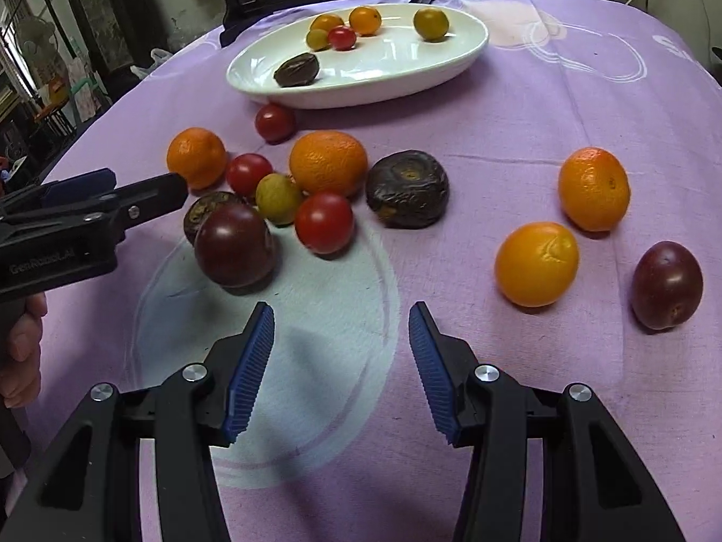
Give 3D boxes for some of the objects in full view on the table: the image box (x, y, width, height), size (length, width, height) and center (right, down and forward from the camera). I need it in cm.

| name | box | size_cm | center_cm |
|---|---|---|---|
| black wrinkled dried fruit | [365, 150, 85, 79] | [4.1, 3.8, 2.0] | [2.4, -4.0, 16.7] |

